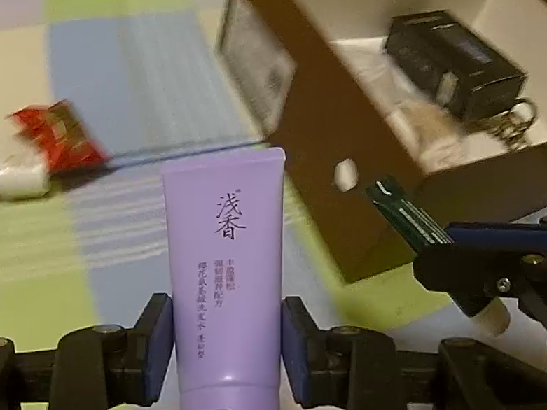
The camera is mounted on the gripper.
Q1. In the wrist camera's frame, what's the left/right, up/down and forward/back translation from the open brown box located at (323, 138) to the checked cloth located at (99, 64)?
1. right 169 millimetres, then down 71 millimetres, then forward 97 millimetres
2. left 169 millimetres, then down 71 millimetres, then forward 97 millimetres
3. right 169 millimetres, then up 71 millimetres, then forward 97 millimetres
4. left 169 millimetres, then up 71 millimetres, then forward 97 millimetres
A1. 4

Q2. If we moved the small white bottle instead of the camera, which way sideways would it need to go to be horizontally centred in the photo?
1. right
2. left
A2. 1

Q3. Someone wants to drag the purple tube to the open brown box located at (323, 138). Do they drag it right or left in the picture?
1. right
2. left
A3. 1

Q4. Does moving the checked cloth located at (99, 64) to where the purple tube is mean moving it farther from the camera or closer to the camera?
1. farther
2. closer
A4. 2

